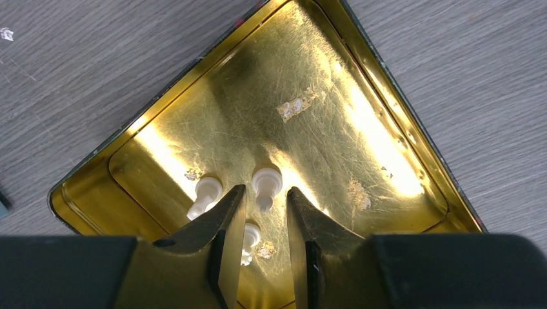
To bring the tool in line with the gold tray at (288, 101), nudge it right.
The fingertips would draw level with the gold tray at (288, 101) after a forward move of 5 centimetres.
